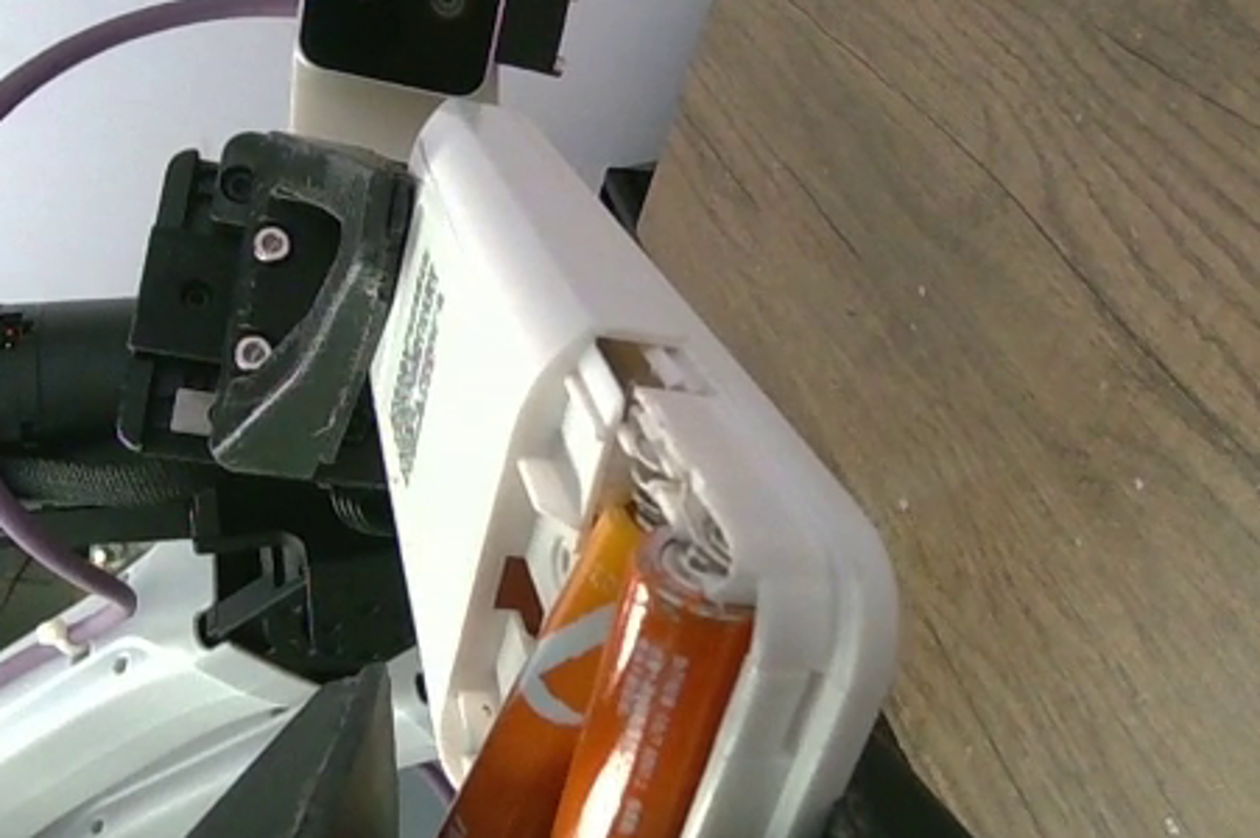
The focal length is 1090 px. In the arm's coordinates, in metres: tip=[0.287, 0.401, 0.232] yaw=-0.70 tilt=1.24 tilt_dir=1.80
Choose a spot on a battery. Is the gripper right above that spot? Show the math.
Battery: pixel (669, 669)
Where the gripper would land: (630, 742)
Gap right in the image ≈ 0.028 m
Gap up in the image ≈ 0.010 m
Image right, in the arm's axes = (cos(yaw), sin(yaw)) = (cos(-0.70), sin(-0.70)) = (0.765, -0.644)
Image up, in the arm's axes = (-sin(yaw), cos(yaw)) = (0.644, 0.765)
Move = gap right × image right + gap up × image up = 0.028 × (0.765, -0.644) + 0.010 × (0.644, 0.765) = (0.028, -0.010) m
Goal = tip + move = (0.287, 0.401) + (0.028, -0.010) = (0.315, 0.391) m
Distance to move = √(0.028² + (-0.010)²) = 0.030 m
Lined up (within 0.02 m)? 0.030 ≥ 0.02, so no
